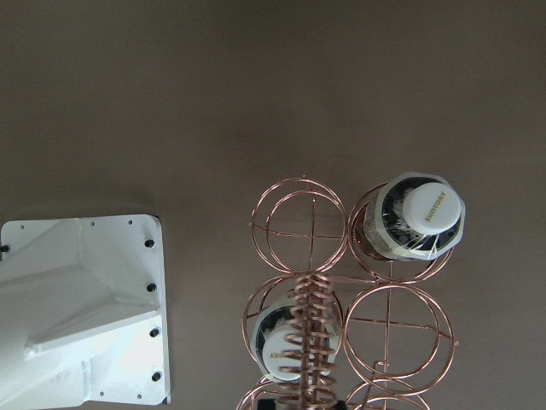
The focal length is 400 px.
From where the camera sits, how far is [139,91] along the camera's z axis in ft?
1.68

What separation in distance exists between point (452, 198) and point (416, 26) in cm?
29.8

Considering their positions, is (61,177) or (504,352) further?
(61,177)

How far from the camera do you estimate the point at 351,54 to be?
478 millimetres

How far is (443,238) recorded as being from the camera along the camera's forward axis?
279 millimetres

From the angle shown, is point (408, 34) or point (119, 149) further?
point (119, 149)

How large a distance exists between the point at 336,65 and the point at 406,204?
0.897 ft

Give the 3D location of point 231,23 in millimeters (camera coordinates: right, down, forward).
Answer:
(-52, -230, 498)

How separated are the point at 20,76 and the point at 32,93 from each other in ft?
0.10

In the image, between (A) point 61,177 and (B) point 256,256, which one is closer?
(B) point 256,256

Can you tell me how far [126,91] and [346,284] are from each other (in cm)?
37.0

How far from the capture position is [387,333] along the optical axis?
1.558 ft

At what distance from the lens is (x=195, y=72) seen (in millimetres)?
503

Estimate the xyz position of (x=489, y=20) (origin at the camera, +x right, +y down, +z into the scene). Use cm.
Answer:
(25.0, -21.7, 45.7)

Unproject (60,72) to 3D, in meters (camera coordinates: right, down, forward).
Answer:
(-0.282, -0.179, 0.525)

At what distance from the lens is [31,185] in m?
0.53

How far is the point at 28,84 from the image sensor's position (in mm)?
532

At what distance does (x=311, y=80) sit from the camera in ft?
1.59

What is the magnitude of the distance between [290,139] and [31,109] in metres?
0.35

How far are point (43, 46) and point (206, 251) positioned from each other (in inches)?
13.84

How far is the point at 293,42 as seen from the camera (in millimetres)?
487
